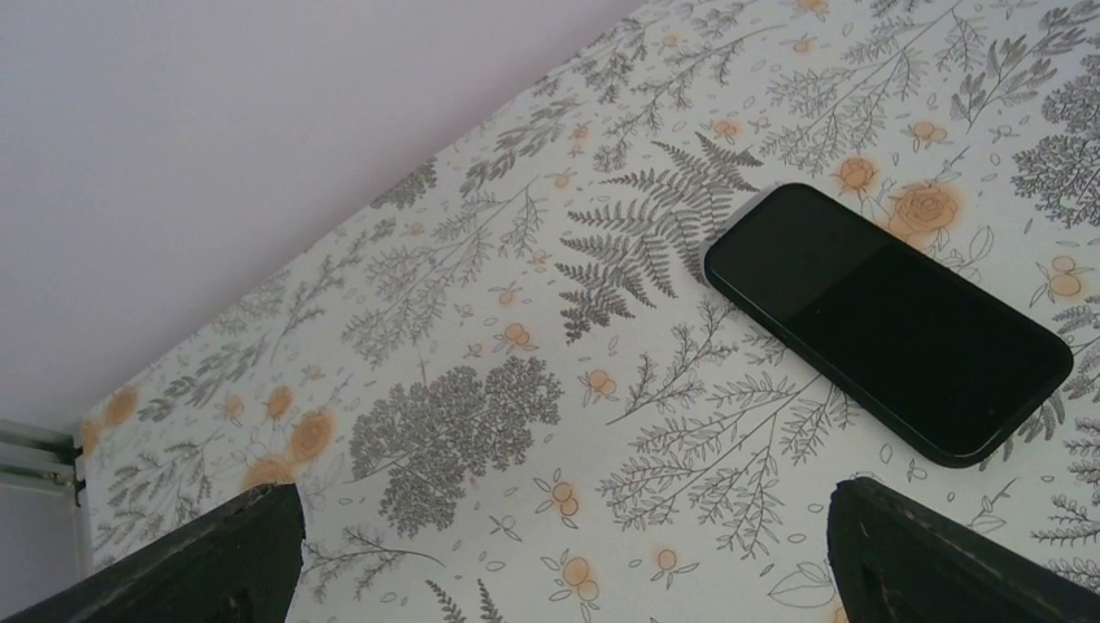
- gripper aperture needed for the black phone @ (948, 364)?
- around 3.0 in
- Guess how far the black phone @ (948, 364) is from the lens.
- around 9.6 in
